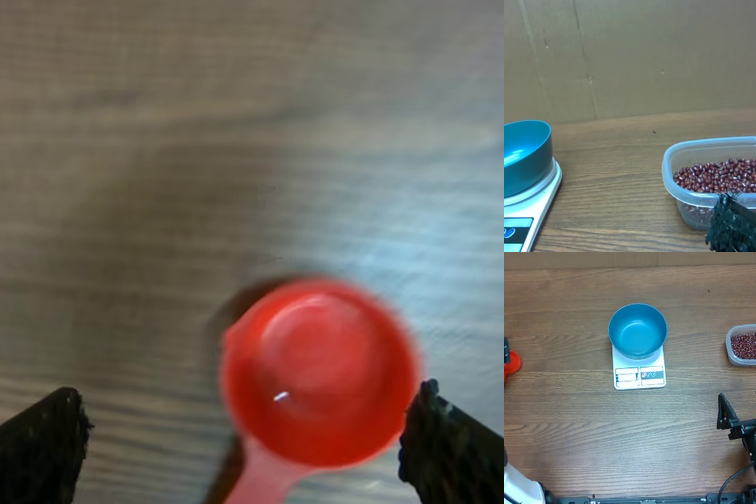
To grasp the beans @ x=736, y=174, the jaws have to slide right.
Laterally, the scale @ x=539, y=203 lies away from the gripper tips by 0.100 meters left.
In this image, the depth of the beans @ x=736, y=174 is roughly 0.302 meters.
